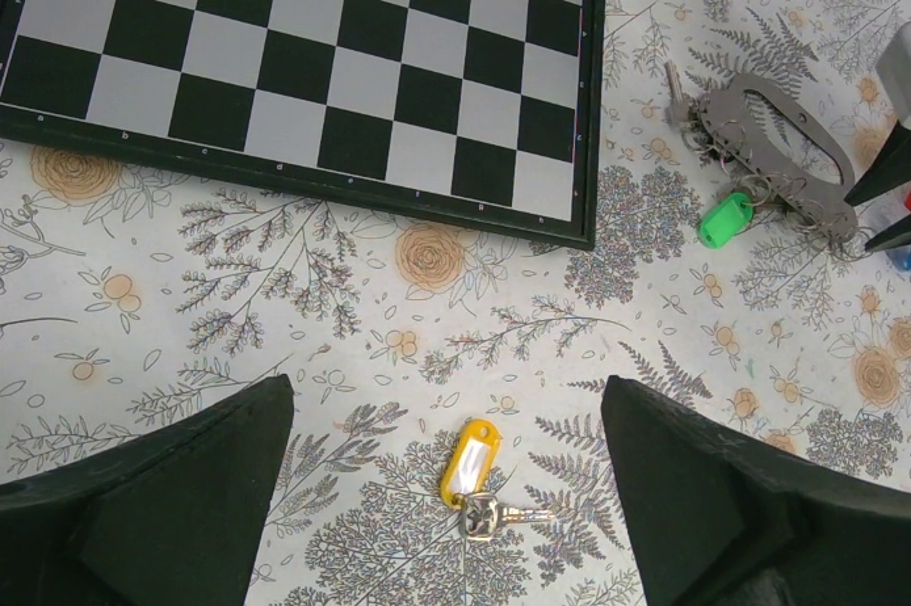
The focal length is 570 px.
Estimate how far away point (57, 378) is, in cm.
25.7
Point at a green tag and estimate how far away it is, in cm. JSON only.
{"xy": [729, 217], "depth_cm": 37.2}
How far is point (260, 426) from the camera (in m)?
0.129
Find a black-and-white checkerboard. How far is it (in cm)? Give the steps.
Position in the image: (415, 95)
Opposite edges: (25, 110), (580, 110)
Span in the image = 580 - 25 = 555 px
True span: about 28.4 cm
Depth = focal length * true span / span in the image = 570 * 28.4 / 555 = 29.2 cm
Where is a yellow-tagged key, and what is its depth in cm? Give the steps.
Position in the image: (478, 446)
Opposite edges: (452, 507), (488, 421)
Span in the image = sqrt((488 - 452)^2 + (507 - 421)^2) = 93 px
True span: about 4.8 cm
Depth = focal length * true span / span in the image = 570 * 4.8 / 93 = 29.4 cm
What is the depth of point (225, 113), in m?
0.278
